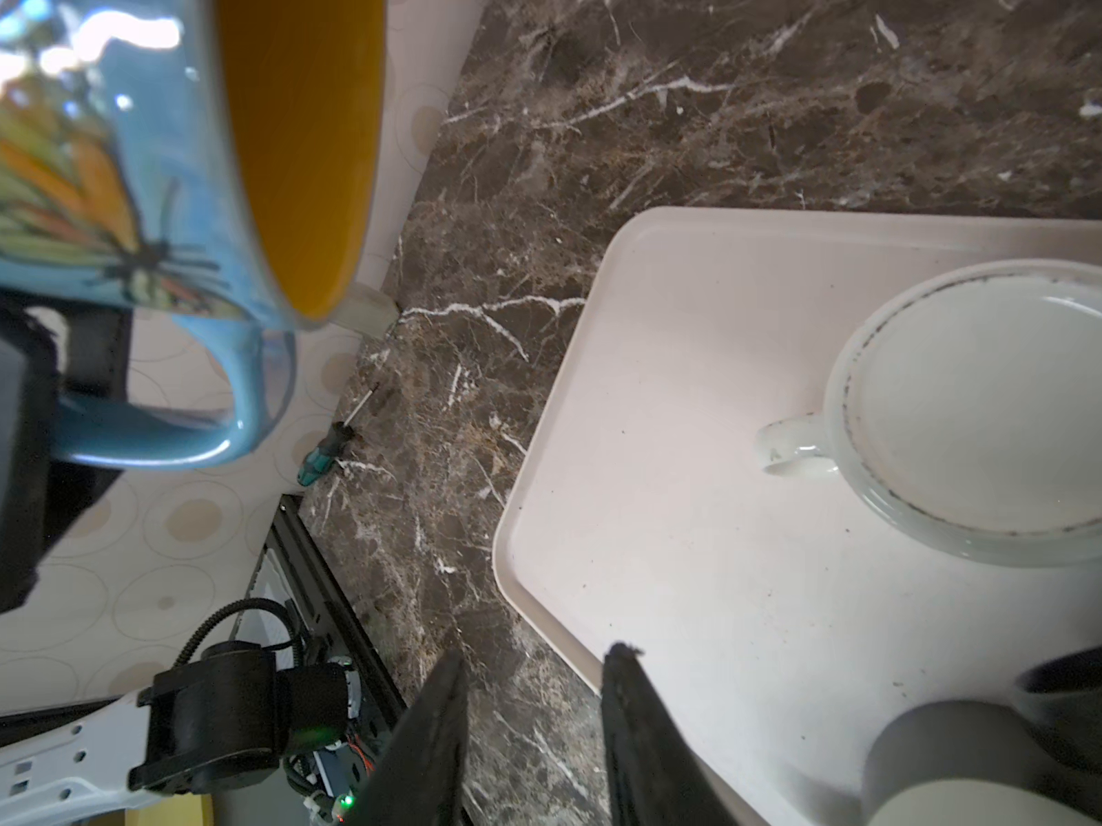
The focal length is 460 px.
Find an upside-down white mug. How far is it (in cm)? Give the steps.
Pixel: (1020, 408)
Opposite edges: (978, 265), (978, 562)
Size in the image = 562 - 265 = 297 px
Actual size ≈ 8.0 cm
Depth = focal length · actual size / size in the image = 460 · 8.0 / 297 = 12.4 cm
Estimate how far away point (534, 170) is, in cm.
43.0
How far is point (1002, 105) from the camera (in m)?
0.208
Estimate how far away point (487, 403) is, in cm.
40.1
